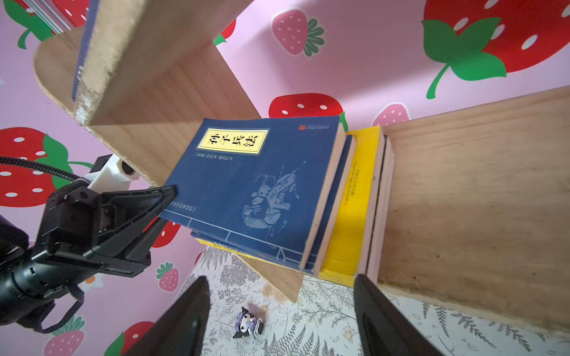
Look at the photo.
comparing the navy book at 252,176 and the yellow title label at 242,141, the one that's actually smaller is the yellow title label.
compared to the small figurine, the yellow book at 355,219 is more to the right in this shot.
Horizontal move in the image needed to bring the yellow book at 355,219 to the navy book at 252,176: left.
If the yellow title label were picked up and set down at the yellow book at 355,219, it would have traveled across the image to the right.
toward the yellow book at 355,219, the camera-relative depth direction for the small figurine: closer
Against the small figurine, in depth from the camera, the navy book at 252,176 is closer.
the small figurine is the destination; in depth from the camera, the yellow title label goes farther
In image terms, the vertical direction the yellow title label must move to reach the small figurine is down.
